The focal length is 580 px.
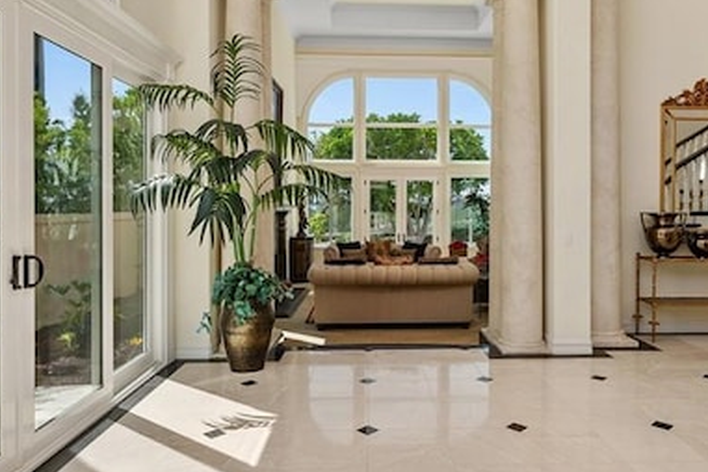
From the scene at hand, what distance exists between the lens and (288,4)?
30.5ft

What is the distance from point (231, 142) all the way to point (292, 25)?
6.39 m

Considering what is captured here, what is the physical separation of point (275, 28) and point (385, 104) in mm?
2803

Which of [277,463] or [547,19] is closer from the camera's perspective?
[277,463]

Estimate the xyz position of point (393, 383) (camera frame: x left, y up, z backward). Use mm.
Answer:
(-313, -1139, -4581)

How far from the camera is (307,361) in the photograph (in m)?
5.29

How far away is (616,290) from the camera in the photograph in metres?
5.60

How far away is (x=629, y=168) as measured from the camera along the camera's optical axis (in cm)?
598

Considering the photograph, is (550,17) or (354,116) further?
(354,116)

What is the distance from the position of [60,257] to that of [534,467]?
116 inches

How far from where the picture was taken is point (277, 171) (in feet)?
15.7

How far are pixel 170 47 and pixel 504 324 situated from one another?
3.95 meters

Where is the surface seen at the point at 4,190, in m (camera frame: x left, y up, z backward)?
(1.73, 0.23, -3.02)

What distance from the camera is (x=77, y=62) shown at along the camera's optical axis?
3.72 meters

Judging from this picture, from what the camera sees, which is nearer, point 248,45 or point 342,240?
point 248,45

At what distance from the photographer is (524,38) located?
5372 millimetres

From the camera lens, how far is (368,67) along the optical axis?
36.6 feet

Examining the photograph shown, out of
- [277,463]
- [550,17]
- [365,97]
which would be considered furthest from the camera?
[365,97]

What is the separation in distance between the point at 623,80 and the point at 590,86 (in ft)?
2.88

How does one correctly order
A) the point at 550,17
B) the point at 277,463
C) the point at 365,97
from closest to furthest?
the point at 277,463
the point at 550,17
the point at 365,97

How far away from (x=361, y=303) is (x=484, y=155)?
5882 millimetres

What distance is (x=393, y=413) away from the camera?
12.9 feet

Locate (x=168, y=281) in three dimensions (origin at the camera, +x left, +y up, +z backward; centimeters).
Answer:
(159, -38, -517)
